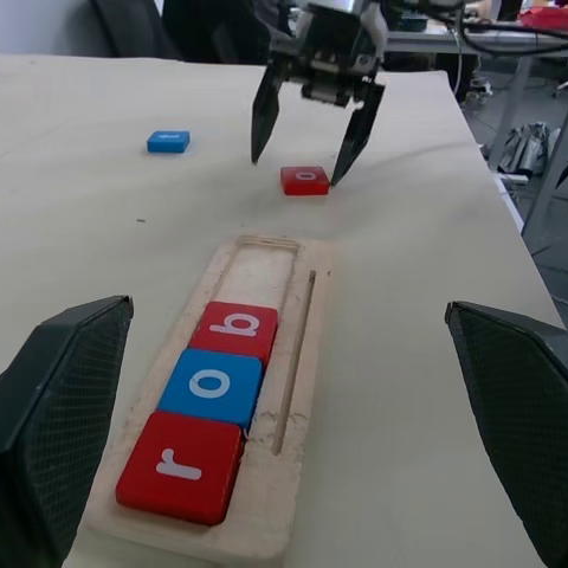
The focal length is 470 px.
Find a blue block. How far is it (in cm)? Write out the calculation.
Position in the image: (212, 385)
Edge pixels: (172, 376), (257, 395)
Span in the image = sqrt((257 - 172)^2 + (395 - 376)^2) = 87 px
Actual span: about 3.0 cm
Depth = focal length * actual span / span in the image = 470 * 3.0 / 87 = 16.2 cm
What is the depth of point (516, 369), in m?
0.08
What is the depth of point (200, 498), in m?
0.12
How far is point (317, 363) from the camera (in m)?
0.18
